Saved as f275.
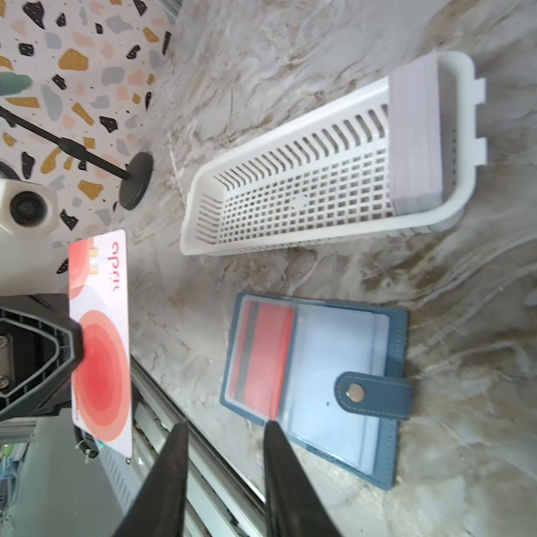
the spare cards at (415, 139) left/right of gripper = right
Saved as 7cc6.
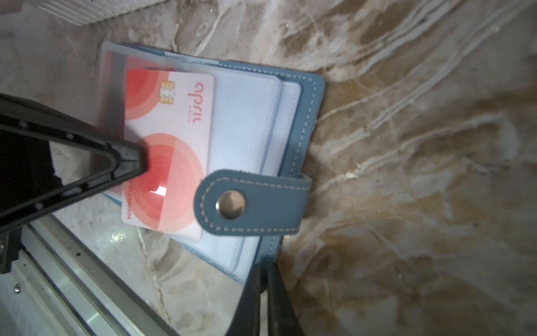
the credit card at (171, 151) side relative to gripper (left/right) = left
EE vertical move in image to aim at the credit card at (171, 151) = up
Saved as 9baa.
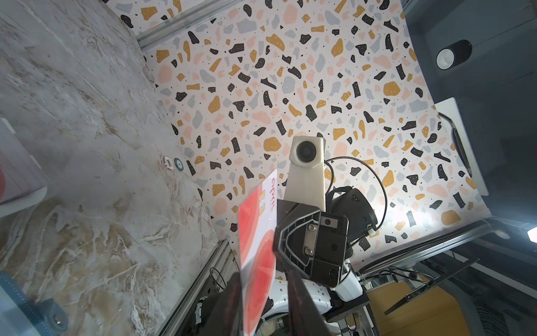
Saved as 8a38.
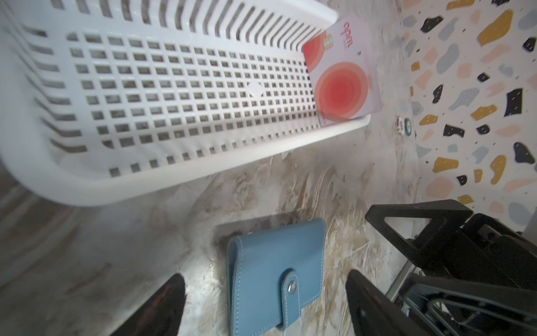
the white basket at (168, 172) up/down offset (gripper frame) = up: 5 cm
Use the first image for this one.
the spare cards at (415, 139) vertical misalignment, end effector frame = up: 7 cm
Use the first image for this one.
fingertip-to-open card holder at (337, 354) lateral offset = right: 8 cm
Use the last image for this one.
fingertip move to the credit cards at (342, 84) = right: 8 cm, up: 8 cm, forward: 15 cm
